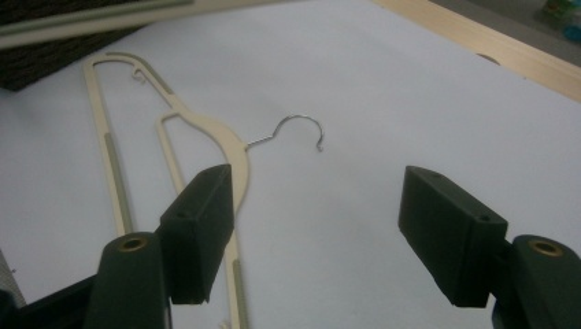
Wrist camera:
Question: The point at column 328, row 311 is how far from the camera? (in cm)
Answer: Roughly 21.7 centimetres.

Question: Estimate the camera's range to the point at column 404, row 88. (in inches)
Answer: Roughly 13.2 inches.

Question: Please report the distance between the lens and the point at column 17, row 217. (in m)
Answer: Roughly 0.260 metres.

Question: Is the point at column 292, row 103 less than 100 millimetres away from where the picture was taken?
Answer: Nope.

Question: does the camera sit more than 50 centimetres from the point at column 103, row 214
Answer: Nope.

